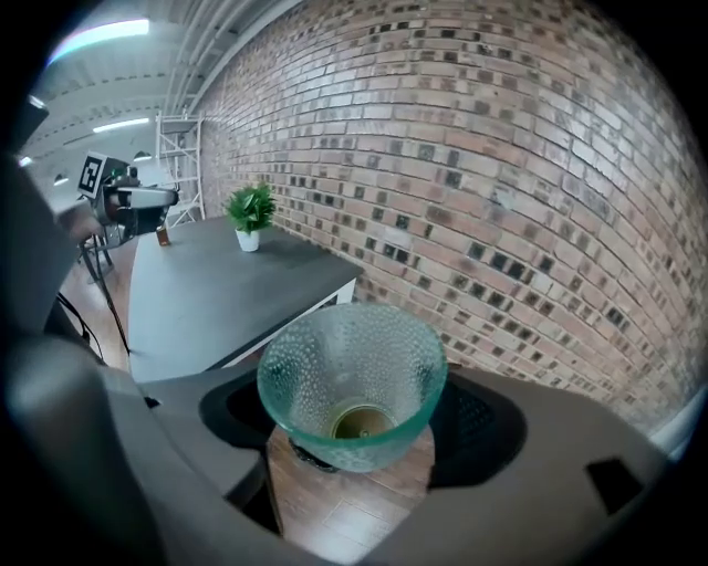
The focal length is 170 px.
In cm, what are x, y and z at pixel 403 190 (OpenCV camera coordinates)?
(15.9, -28.9, 50.3)

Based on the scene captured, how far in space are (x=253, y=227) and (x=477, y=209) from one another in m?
0.77

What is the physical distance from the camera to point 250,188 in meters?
0.55

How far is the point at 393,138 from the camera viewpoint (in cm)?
44.6

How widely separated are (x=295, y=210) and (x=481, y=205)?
810 millimetres

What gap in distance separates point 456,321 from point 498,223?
36.8cm

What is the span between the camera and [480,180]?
36.6 centimetres

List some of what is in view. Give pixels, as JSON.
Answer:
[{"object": "green pebbled glass cup", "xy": [353, 381]}]

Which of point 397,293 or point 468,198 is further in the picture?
point 397,293

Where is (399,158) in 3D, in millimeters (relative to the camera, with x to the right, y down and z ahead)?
(146, -388, 465)

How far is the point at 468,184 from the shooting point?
15.33 inches

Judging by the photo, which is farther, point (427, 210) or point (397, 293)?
point (397, 293)

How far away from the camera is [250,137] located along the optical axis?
810mm

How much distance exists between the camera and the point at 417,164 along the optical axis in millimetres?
444

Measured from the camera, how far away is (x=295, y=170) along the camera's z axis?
0.71 m

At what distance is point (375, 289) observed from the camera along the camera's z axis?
71.8 centimetres

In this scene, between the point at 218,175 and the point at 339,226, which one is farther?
the point at 218,175

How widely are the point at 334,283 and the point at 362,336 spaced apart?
490 millimetres
